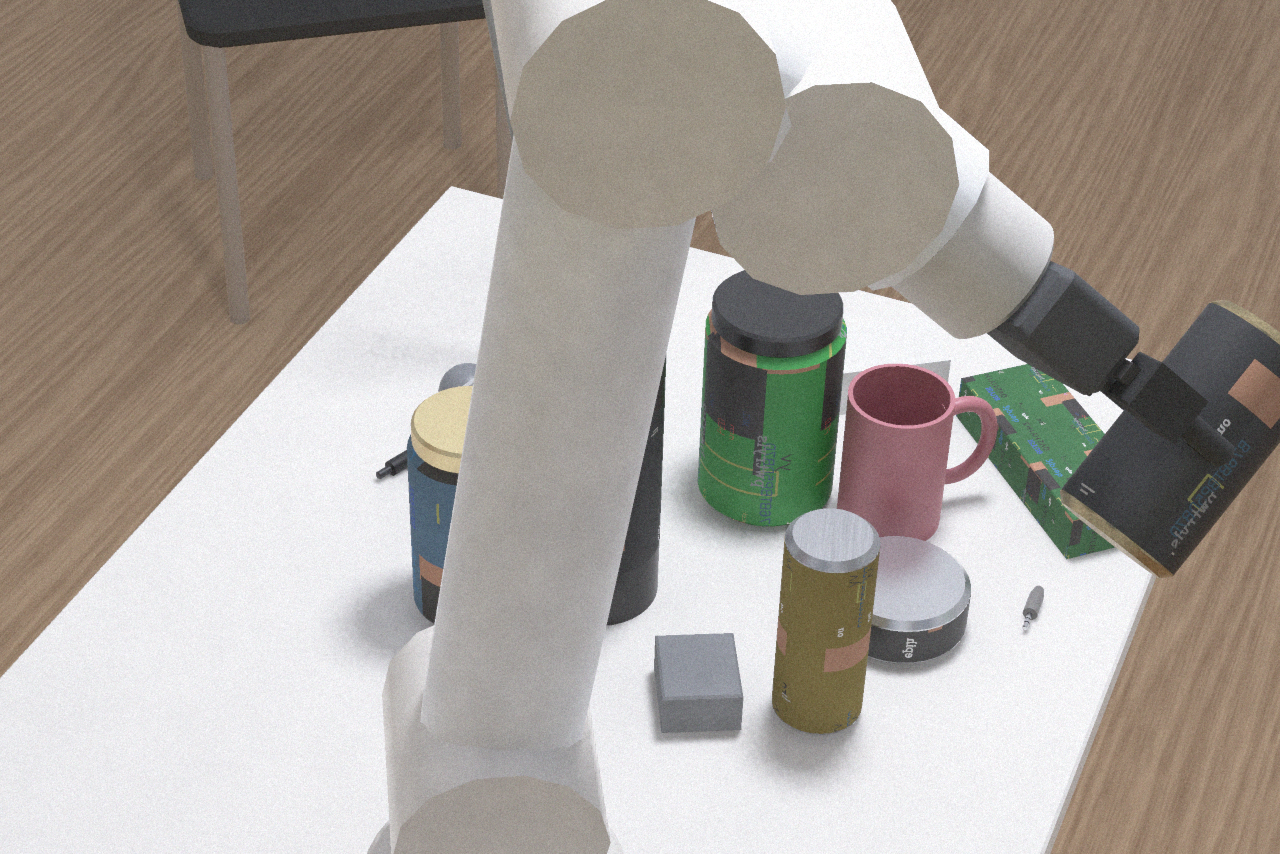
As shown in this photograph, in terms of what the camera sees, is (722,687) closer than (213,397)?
Yes

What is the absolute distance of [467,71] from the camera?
3861mm

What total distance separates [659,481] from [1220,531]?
1740 millimetres

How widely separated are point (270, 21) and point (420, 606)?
1.733 meters

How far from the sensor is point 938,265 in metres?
1.050

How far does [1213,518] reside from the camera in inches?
43.93

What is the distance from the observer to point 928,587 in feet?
4.727

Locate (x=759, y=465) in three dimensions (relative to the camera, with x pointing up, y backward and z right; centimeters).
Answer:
(-2.4, -149.7, 7.5)

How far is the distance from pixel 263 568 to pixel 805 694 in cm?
35.8

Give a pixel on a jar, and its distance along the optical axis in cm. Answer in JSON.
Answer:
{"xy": [770, 401], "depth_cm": 146.6}

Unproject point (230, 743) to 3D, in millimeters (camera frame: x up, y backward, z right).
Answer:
(-182, -1374, -235)

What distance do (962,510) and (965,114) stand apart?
232.5 centimetres

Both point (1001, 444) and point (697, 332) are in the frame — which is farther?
point (697, 332)

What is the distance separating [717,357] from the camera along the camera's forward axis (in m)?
1.469

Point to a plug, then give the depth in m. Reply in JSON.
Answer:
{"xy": [1033, 605], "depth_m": 1.469}

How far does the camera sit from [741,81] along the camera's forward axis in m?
0.914

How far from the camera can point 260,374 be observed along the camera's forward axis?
3213 mm

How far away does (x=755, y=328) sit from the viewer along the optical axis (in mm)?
1450

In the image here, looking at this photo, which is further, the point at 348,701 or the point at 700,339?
the point at 700,339
